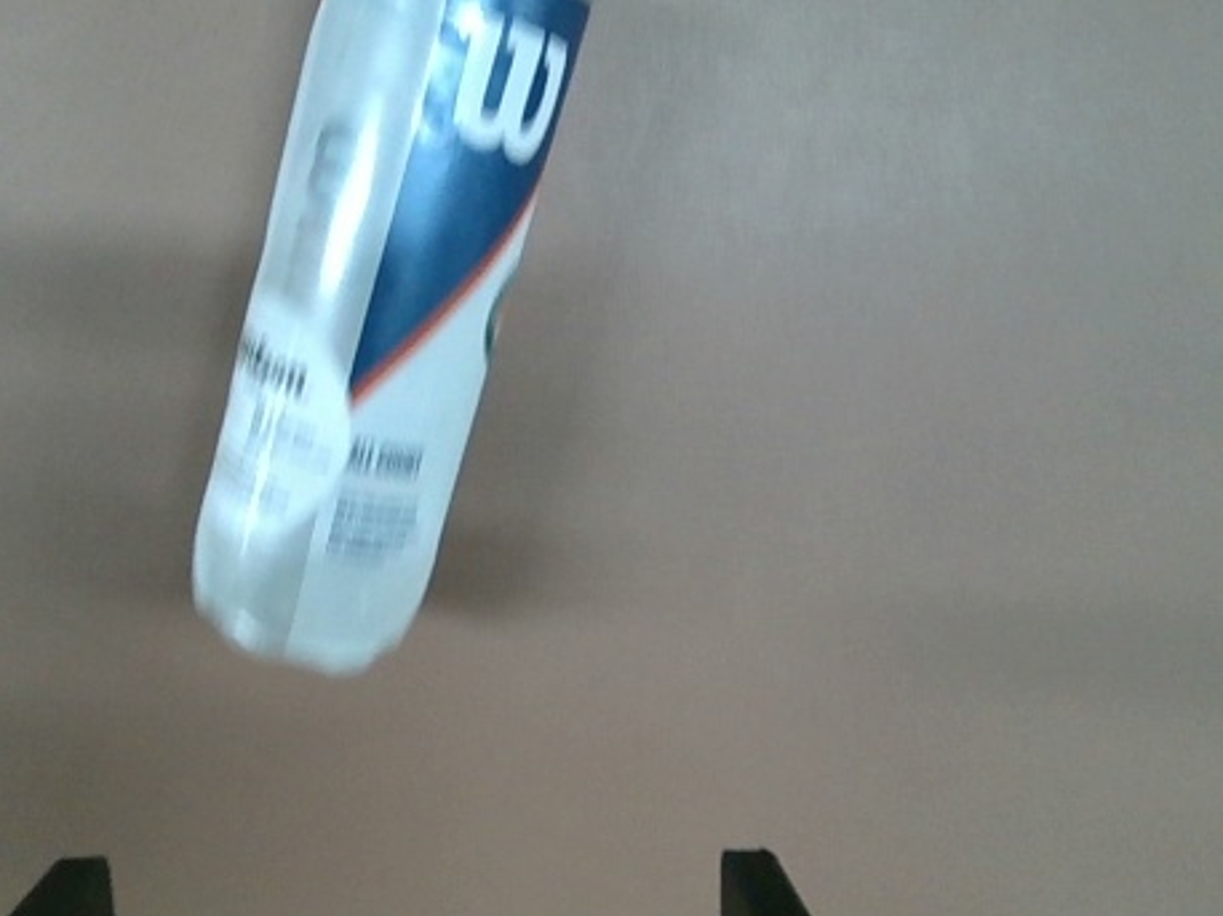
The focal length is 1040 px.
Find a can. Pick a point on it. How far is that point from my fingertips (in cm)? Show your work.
Where the fingertips would meet: at (419, 871), depth ~ 16.4 cm
Can: at (455, 9), depth ~ 24.2 cm
Ahead = object depth - fingertip depth = 24.2 - 16.4 = 7.8 cm
Right of the fingertips ~ 0.3 cm
Down from the fingertips ~ -17.4 cm
Straight-line distance = sqrt(ahead**2 + right**2 + down**2) = sqrt(7.8**2 + 0.3**2 + (-17.4)**2) = 19.1 cm
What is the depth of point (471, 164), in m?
0.256
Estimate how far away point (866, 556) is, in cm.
35.6
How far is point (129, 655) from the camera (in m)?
0.380
